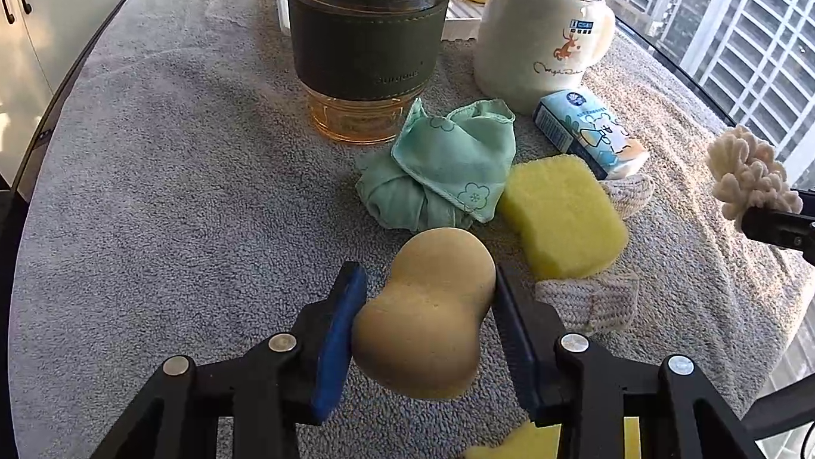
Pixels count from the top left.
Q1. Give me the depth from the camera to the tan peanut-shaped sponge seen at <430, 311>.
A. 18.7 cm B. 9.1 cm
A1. B.

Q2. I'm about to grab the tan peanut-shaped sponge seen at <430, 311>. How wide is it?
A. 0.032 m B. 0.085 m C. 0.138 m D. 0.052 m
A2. A.

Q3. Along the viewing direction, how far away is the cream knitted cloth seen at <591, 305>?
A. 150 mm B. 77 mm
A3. A.

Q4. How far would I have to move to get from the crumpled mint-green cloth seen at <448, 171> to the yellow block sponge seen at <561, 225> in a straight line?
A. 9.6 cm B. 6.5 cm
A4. B.

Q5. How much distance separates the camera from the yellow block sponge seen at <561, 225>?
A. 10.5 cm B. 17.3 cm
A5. B.

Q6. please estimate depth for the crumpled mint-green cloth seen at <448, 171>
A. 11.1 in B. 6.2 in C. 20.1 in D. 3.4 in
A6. B.

